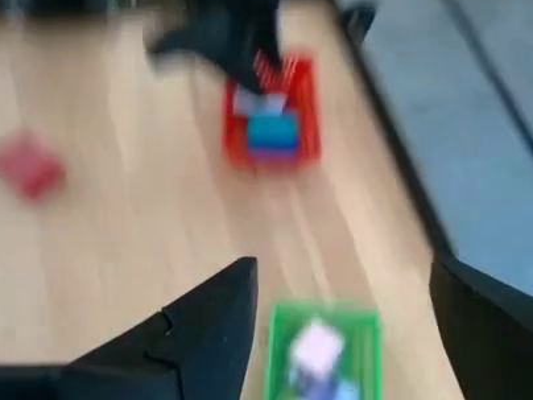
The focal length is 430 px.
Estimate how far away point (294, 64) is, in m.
0.548
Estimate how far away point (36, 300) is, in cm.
41.4
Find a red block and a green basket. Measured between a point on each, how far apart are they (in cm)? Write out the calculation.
Red block: at (25, 164), depth ≈ 43.2 cm
Green basket: at (351, 318), depth ≈ 43.3 cm
Difference in the image plane ≈ 36.6 cm
Depth difference = 43.3 − 43.2 = 0.1 cm
Distance = √(difference in the image plane² + depth difference²) = √(36.6² + 0.1²) = 36.6 cm
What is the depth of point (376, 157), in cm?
58.1
